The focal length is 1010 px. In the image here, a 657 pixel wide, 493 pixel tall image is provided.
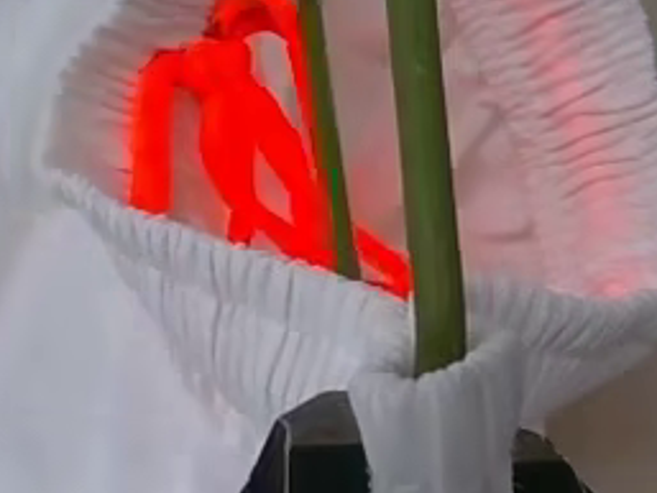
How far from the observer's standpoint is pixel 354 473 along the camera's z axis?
70 millimetres

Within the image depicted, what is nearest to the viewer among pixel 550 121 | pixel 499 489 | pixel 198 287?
pixel 499 489

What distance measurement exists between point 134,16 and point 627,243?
75mm

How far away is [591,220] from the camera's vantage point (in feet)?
0.46

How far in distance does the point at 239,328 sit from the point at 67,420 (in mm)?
229

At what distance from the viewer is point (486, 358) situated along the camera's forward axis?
2.68 inches

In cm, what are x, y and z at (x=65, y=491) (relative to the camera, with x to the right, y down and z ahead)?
(-8.0, 7.4, 29.9)

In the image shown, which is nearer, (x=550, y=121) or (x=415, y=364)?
(x=415, y=364)

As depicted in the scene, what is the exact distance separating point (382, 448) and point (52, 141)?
0.303ft

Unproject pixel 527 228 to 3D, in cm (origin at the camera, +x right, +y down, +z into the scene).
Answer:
(2.8, -0.2, 14.6)

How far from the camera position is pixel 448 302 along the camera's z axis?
7.4cm

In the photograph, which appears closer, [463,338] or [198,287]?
[463,338]

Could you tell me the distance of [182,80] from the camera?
14.8 centimetres

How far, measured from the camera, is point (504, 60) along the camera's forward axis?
14.6 cm

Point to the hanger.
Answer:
[402, 67]

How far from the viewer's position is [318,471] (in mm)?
70

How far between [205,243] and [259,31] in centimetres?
6.0

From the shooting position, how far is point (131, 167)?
0.14 metres
